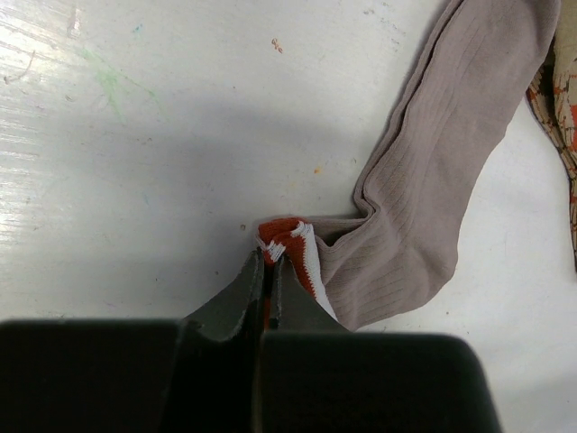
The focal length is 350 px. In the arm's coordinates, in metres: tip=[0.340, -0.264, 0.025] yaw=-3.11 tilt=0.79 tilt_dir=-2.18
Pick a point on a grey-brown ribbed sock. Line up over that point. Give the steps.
Grey-brown ribbed sock: pixel (391, 257)
Going straight down, the gripper lands at: (259, 250)
Error right in the picture ≈ 0.079 m
Error up in the picture ≈ -0.015 m
Picture right, in the arm's axes = (cos(yaw), sin(yaw)) = (cos(-3.11), sin(-3.11)) = (-1.000, -0.032)
Picture up, in the arm's axes = (-sin(yaw), cos(yaw)) = (0.032, -1.000)
Move = error right * picture right + error up * picture up = 0.079 * (-1.000, -0.032) + (-0.015) * (0.032, -1.000) = (-0.079, 0.012) m
New position = tip + move = (0.340, -0.264) + (-0.079, 0.012) = (0.261, -0.252) m
Length of the move = sqrt((-0.079)^2 + 0.012^2) = 0.080 m
Lined up before moving (within 0.02 m)? 0.080 >= 0.02, so no
